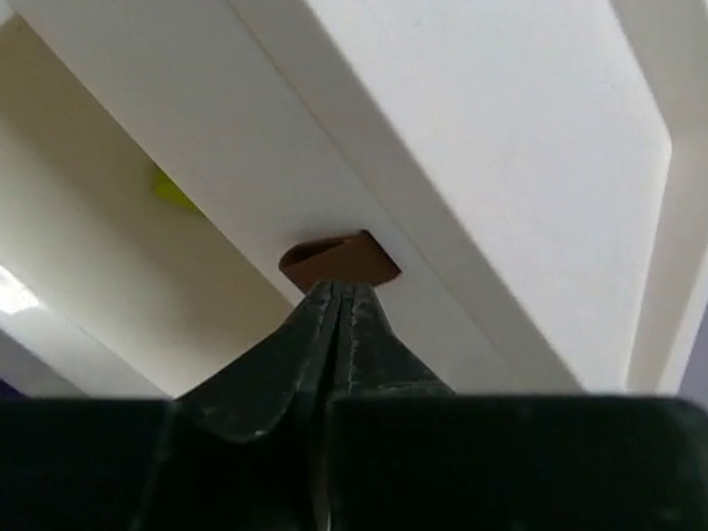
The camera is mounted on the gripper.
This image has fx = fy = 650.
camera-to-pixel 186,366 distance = 29 cm
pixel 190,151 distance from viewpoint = 20 cm
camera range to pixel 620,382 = 24 cm
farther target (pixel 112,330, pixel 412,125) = pixel 112,330
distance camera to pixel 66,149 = 26 cm
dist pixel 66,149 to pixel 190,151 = 9 cm
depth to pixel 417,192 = 16 cm
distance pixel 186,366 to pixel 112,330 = 4 cm
